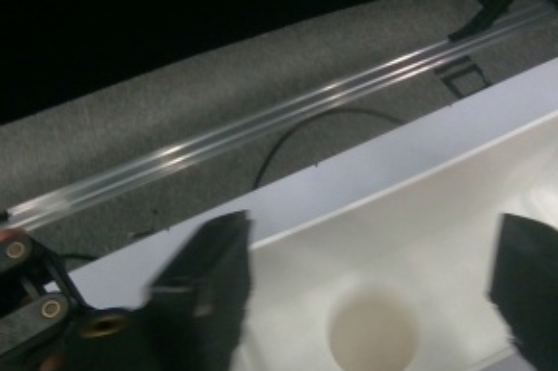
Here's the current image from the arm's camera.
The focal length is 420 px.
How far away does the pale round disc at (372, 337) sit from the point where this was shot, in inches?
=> 10.7 in
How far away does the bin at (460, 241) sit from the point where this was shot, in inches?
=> 11.5 in
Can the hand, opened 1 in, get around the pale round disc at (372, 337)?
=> no
